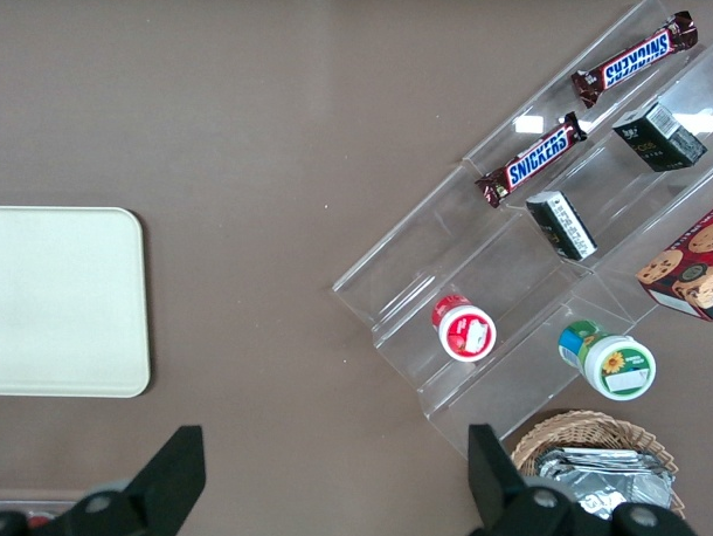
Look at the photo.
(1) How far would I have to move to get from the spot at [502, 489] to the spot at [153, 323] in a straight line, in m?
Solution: 0.607 m
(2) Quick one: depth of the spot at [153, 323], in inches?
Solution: 24.8 in
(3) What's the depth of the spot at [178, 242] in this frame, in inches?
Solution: 24.2 in
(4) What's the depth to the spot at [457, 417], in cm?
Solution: 54.0 cm
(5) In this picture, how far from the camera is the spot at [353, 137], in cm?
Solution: 58.4 cm
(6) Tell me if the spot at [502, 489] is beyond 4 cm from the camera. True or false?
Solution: true
